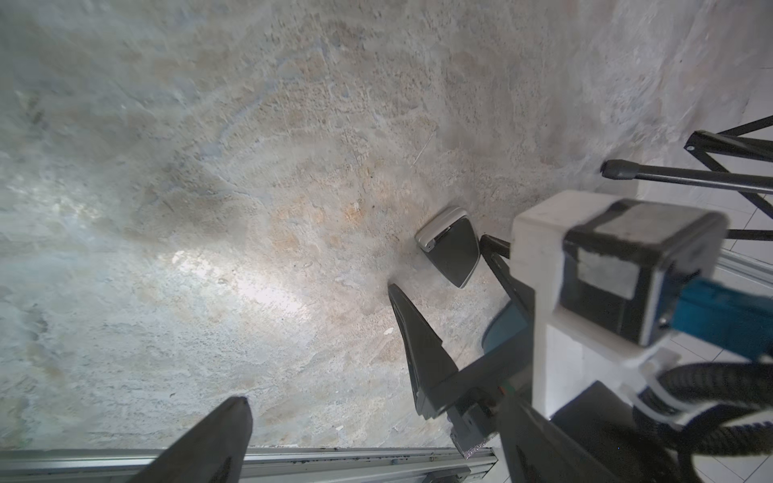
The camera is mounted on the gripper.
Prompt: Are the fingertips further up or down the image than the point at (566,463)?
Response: up

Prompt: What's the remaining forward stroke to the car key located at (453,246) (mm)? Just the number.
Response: 112

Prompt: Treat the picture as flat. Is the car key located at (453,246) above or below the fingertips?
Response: above

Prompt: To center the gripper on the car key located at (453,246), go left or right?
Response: right

